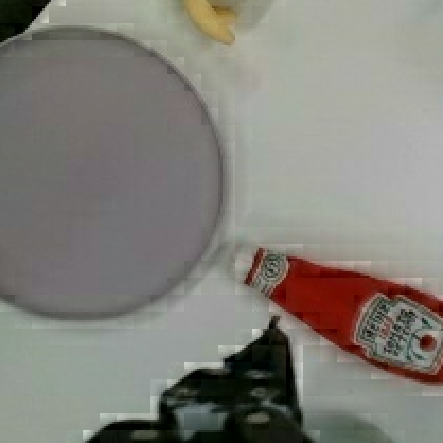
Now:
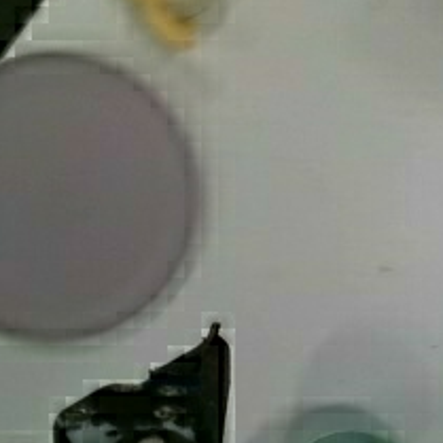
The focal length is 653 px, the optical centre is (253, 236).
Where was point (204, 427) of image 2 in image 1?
on the gripper
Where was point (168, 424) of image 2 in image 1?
on the gripper
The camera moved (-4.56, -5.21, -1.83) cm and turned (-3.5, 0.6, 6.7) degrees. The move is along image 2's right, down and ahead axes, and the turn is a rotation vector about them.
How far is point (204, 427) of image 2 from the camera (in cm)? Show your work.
Match in image 1: it moves with the camera, so can't triangulate
Depth: about 11.4 cm
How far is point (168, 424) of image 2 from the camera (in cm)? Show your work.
Match in image 1: it moves with the camera, so can't triangulate
Depth: about 11.0 cm
